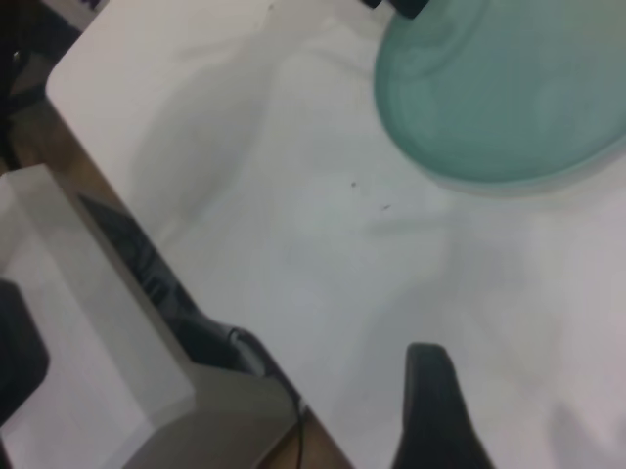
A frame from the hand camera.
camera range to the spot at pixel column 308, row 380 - 42 centimeters
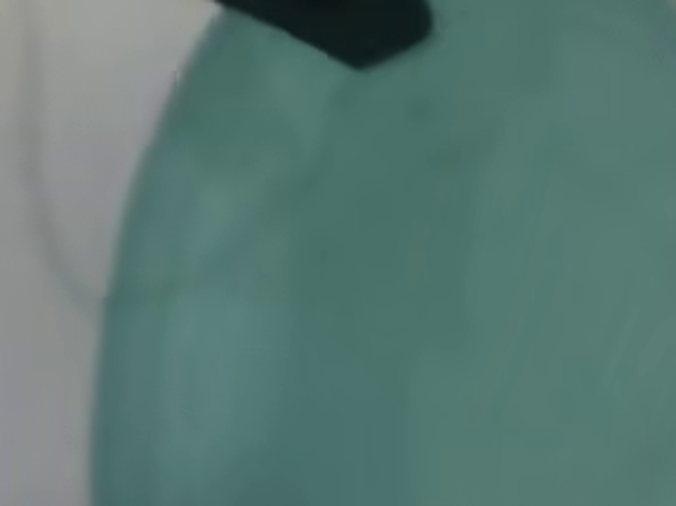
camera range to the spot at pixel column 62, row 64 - 39 centimeters
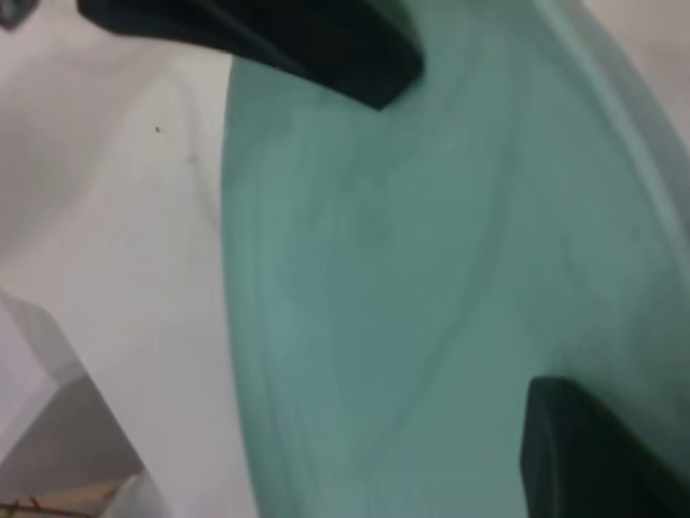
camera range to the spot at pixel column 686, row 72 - 27 centimeters
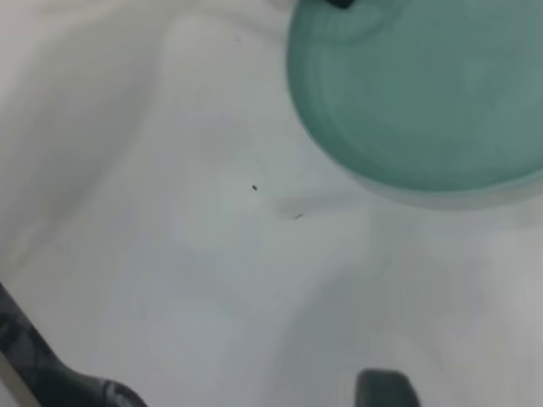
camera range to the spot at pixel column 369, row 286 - 40 centimeters
